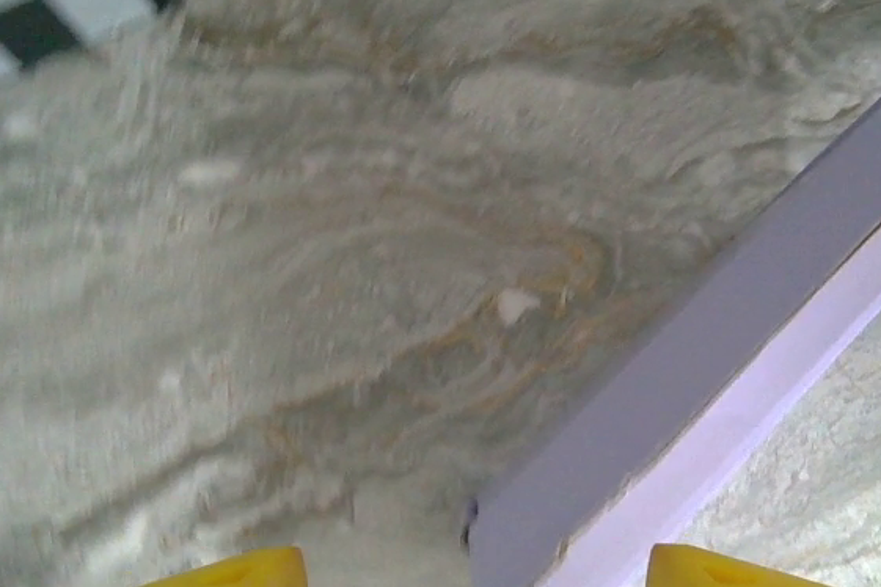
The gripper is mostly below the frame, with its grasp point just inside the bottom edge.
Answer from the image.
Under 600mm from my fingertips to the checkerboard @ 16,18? yes
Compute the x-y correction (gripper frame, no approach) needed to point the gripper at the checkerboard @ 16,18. 236mm to the left, 90mm up
